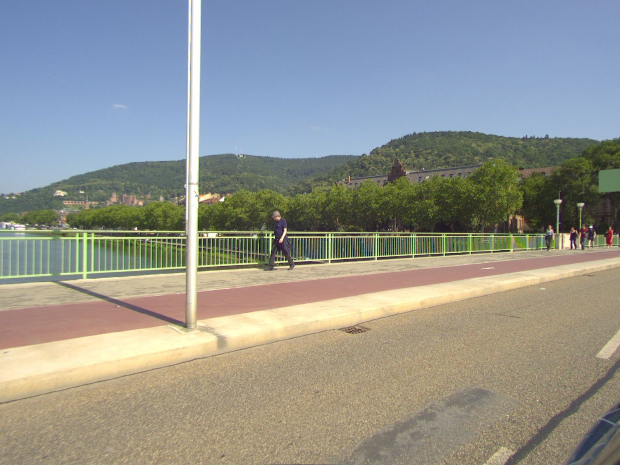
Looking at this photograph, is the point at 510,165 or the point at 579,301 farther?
the point at 510,165

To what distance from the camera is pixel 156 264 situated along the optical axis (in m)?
9.39

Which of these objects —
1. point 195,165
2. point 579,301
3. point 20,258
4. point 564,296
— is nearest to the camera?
point 195,165

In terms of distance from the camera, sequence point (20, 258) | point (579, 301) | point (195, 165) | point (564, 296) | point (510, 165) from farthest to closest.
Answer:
point (510, 165) > point (564, 296) > point (579, 301) > point (20, 258) > point (195, 165)

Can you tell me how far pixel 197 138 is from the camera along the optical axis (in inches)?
197

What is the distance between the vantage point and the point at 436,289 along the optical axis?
8352mm

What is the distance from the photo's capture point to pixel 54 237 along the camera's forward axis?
800 centimetres

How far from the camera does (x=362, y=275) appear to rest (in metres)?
10.1

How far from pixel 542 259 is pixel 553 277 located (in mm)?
5591

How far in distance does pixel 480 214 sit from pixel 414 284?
7630 centimetres

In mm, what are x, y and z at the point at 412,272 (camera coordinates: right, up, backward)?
(2966, -1107, -11283)

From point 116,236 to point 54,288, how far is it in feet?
6.60

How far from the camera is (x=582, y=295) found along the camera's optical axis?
9041 millimetres

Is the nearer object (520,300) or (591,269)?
(520,300)

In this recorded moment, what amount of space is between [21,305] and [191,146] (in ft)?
12.0

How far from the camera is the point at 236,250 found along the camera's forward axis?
426 inches

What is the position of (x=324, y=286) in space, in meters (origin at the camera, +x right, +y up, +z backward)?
(0.30, -1.10, -8.18)

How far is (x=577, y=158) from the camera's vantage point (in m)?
77.8

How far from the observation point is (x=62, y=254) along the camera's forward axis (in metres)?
8.25

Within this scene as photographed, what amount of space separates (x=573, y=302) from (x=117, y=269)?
10.1 metres

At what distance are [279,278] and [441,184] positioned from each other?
73.0m

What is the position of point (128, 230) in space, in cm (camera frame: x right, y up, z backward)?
(-426, 4, -894)

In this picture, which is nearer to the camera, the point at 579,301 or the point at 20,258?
the point at 20,258
